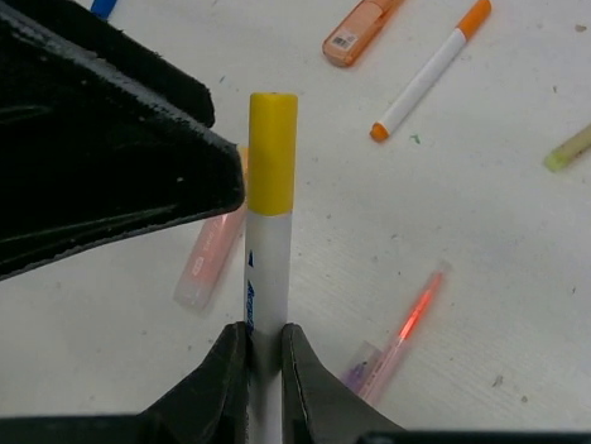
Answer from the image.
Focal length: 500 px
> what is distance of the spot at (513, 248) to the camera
about 293 mm
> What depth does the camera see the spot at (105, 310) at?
about 343 mm
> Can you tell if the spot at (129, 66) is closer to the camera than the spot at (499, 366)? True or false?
true
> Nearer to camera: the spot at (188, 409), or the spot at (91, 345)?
the spot at (188, 409)
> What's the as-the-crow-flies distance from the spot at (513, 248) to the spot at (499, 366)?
about 68 mm
